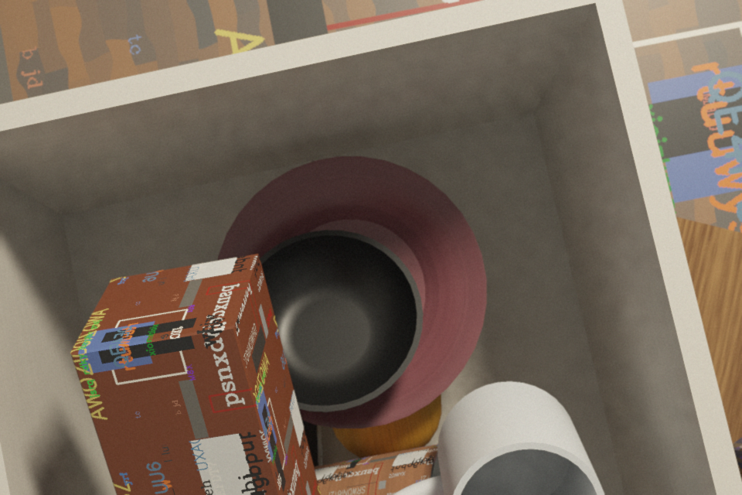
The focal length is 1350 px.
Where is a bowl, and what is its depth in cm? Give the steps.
Position in the image: (342, 316)
Edge pixels: (327, 229), (371, 399)
Size in the image = √((371 - 327)² + (399 - 229)²) = 176 px
Actual size ≈ 9.2 cm
Distance = focal length × actual size / size in the image = 1350 × 9.2 / 176 = 70.6 cm
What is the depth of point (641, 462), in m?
0.69
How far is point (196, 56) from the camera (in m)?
0.79
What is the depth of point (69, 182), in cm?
69.3
